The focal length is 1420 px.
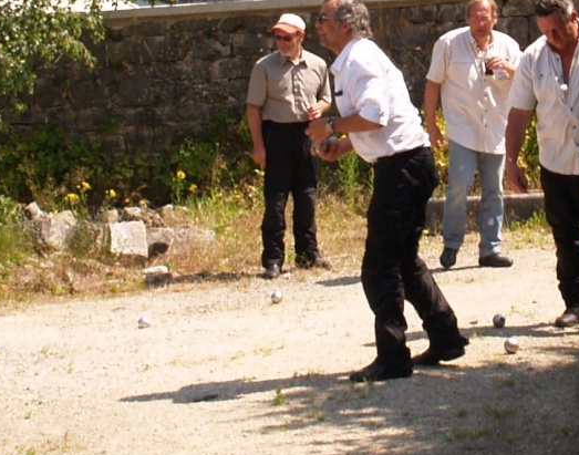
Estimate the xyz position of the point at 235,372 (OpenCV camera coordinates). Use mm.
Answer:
(-295, 788, 7687)

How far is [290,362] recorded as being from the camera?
25.6 feet

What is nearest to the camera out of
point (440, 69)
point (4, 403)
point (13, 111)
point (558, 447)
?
point (558, 447)

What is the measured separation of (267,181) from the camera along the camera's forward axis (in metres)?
10.6

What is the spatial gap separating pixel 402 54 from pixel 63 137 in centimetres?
350

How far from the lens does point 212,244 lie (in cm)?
1182

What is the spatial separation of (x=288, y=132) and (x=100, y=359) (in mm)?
2923

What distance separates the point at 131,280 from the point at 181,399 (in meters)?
3.96

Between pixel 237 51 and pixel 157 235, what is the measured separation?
2.97 meters

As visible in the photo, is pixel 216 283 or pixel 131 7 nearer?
pixel 216 283

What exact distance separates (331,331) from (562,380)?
1.95 meters

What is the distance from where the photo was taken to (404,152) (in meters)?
6.94

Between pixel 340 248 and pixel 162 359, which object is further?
pixel 340 248

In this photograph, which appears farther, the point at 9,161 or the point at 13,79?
the point at 9,161

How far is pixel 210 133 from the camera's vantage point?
1417 centimetres

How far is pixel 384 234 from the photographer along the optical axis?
691cm

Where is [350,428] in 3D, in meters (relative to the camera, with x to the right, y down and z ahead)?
(0.27, 0.91, 6.38)

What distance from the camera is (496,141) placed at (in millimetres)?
10231

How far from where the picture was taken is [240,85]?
46.5 ft

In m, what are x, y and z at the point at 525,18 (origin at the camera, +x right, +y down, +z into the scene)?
(2.29, -2.04, 13.87)

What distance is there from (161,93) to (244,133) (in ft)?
3.26

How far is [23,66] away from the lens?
11260 millimetres

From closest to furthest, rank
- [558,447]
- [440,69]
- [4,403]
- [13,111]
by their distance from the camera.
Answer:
[558,447] < [4,403] < [440,69] < [13,111]
